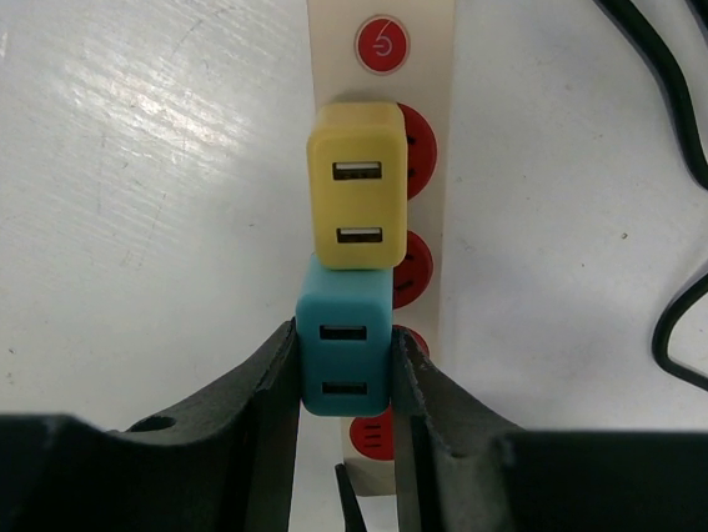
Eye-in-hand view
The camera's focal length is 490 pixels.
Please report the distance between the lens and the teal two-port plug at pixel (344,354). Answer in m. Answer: Around 0.132 m
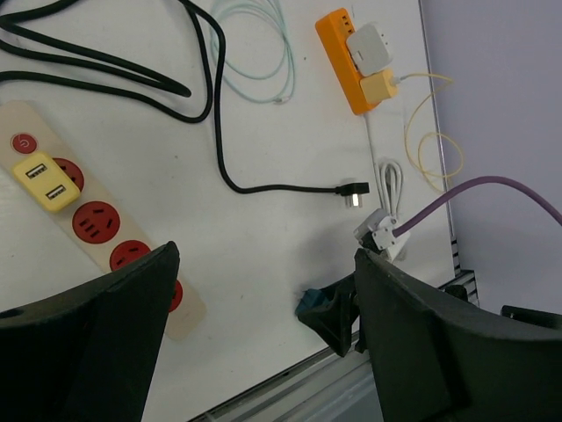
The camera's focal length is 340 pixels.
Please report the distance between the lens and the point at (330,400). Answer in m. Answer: Around 0.493 m
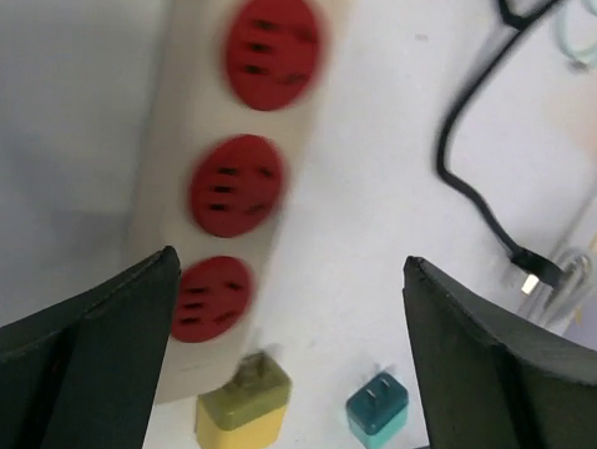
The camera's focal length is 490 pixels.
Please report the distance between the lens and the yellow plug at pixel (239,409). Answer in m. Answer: Around 0.232 m
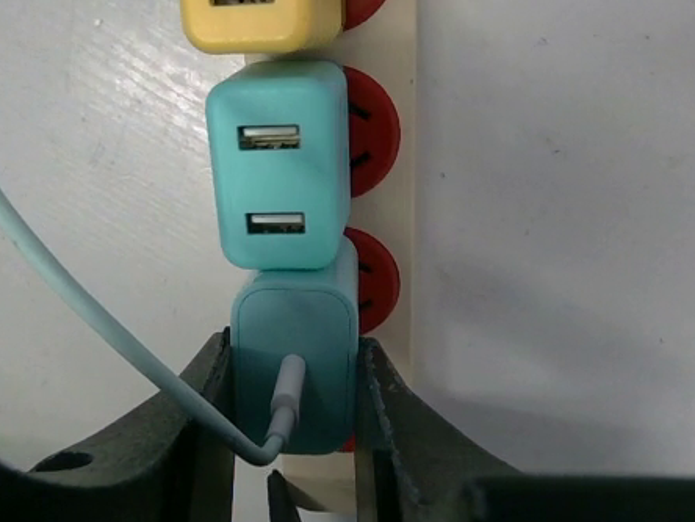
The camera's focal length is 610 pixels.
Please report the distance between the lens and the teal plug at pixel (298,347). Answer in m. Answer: Around 0.131 m
